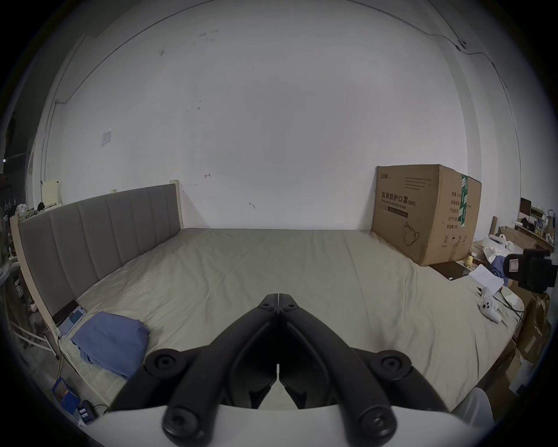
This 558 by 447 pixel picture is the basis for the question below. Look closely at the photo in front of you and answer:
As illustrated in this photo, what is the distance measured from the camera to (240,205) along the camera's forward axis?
1168 mm

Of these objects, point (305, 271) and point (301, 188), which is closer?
point (305, 271)

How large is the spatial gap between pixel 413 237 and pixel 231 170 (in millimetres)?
1218

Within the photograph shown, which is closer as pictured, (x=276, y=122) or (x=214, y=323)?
(x=214, y=323)

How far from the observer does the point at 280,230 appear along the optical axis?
115.4cm

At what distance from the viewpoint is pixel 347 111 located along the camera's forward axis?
95.9 cm

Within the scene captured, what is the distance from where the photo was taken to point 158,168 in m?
1.084

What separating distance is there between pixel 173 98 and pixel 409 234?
1.955m

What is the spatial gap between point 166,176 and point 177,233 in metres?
0.482

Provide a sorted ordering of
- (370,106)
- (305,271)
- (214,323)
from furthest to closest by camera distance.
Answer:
(370,106), (305,271), (214,323)

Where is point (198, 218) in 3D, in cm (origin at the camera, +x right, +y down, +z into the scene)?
(-63.3, -4.8, 119.7)

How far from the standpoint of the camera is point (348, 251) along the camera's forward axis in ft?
2.631

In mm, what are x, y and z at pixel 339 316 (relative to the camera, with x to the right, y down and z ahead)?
(164, 254, 393)

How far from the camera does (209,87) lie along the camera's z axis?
914mm

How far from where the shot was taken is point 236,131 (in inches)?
40.28

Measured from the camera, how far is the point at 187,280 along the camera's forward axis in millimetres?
530

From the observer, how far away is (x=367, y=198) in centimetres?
113.7

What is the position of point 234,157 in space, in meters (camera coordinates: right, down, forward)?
(-0.314, -0.472, 1.075)

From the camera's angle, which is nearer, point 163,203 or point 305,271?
point 305,271

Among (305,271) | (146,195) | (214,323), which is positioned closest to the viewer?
(214,323)

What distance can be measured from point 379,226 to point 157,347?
1.340m

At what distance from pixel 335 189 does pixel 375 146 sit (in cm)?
47.5

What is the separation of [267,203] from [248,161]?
0.325 metres
